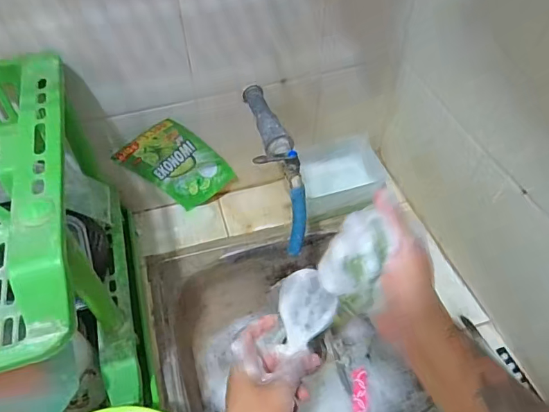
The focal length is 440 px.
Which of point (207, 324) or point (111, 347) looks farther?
point (207, 324)

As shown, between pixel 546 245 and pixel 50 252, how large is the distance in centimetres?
53.5

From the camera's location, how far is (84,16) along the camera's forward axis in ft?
1.724

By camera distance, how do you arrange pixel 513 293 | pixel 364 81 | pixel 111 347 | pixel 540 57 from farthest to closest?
pixel 364 81
pixel 513 293
pixel 111 347
pixel 540 57

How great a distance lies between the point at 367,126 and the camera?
0.806 meters

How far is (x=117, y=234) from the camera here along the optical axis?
0.648 metres

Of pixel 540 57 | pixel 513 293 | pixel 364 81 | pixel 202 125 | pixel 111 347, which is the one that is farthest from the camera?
pixel 364 81

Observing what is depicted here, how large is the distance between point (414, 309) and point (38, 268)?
31.6cm

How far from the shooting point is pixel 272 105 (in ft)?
2.322

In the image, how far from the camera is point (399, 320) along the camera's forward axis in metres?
0.390

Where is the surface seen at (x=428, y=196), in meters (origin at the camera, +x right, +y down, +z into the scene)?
(0.260, -0.016, 0.744)

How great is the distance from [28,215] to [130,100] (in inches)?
11.78

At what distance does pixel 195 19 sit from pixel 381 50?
13.29 inches

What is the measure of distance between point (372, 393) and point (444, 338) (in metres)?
0.372

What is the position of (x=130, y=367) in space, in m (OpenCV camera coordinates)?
(-0.176, 0.198, 0.535)

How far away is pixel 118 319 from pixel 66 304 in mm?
204

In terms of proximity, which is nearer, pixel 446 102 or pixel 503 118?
pixel 503 118

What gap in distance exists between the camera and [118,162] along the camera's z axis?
701mm

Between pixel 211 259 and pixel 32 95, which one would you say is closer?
pixel 32 95

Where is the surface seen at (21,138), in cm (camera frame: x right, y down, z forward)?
(-25.7, -6.9, 44.5)

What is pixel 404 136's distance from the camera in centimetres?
76.8

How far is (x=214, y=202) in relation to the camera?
82.8 cm

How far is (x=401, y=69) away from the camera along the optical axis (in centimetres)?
73.9
